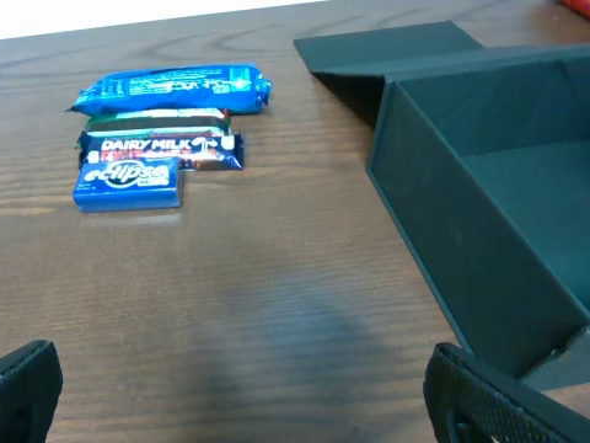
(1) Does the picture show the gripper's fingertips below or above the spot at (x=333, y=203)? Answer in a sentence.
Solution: The gripper's fingertips appear below the spot at (x=333, y=203) in the picture.
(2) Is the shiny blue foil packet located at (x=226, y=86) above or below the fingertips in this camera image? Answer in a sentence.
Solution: In the camera image, the shiny blue foil packet located at (x=226, y=86) is above the fingertips.
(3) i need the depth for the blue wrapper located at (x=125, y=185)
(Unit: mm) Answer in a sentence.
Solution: In camera coordinates, the blue wrapper located at (x=125, y=185) has a depth of 296 mm.
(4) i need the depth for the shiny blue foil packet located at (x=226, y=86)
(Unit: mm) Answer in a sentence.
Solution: In camera coordinates, the shiny blue foil packet located at (x=226, y=86) has a depth of 353 mm.
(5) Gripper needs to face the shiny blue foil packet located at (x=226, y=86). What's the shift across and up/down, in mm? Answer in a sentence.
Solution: Relative to where the gripper currently aims, the shiny blue foil packet located at (x=226, y=86) lies 11 mm to the left and 24 mm up.
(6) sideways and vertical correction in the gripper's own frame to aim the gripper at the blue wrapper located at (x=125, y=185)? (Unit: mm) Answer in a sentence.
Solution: The gripper should go 83 mm to the left and 34 mm down.
